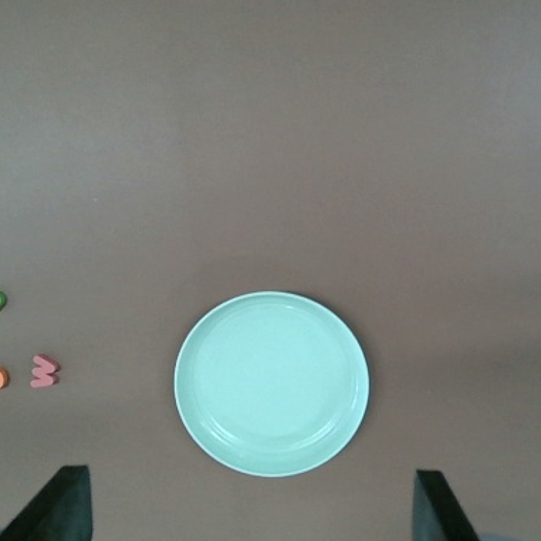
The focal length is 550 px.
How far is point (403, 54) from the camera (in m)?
0.524
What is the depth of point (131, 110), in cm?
53.9
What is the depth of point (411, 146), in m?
0.538
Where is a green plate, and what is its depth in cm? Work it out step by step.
Pixel: (271, 384)
Opposite edges: (173, 384), (369, 384)
Apparent size = 369 − 173 = 196 px
Real size ≈ 20.0 cm
Depth = focal length × real size ÷ apparent size = 550 × 20.0 ÷ 196 = 56.1 cm
